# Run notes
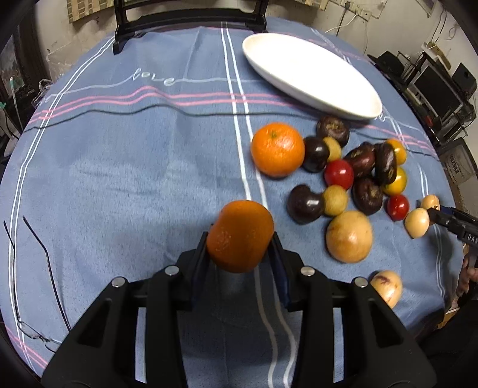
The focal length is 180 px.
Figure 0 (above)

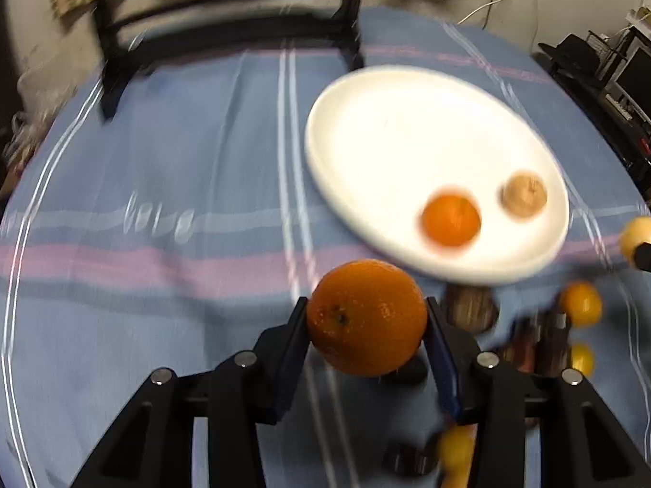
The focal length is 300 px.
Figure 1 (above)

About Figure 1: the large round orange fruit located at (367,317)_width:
43 mm.
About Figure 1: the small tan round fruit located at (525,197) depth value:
230 mm.
